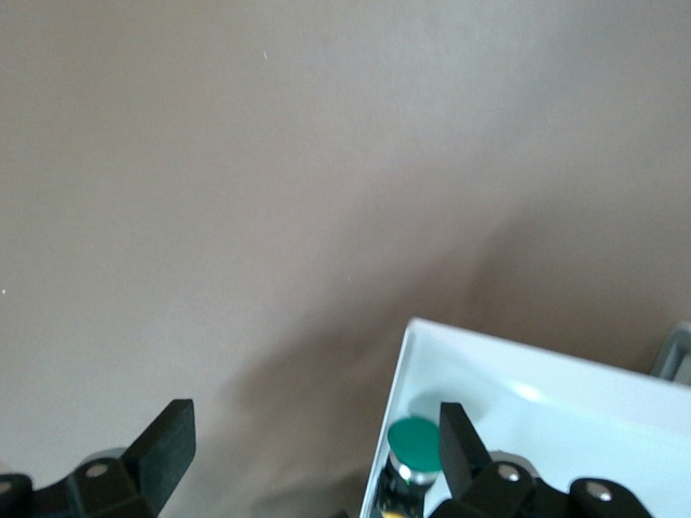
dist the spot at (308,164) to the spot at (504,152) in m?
about 0.133 m
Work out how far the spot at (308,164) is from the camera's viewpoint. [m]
about 0.297 m
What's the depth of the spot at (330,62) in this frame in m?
about 0.276 m
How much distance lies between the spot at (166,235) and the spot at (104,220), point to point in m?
about 0.057 m
